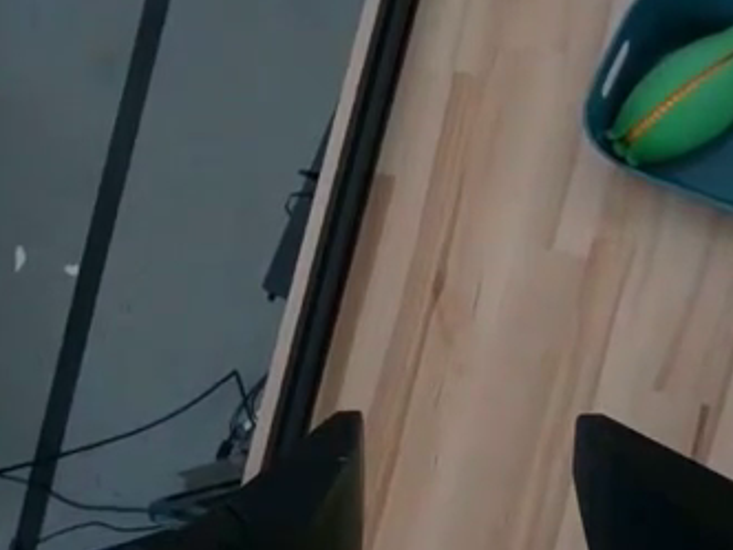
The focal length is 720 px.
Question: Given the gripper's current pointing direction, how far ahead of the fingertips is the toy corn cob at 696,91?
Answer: 31.0 cm

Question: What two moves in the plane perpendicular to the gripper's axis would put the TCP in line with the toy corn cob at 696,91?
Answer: Right: 14.6 cm; up: 4.4 cm

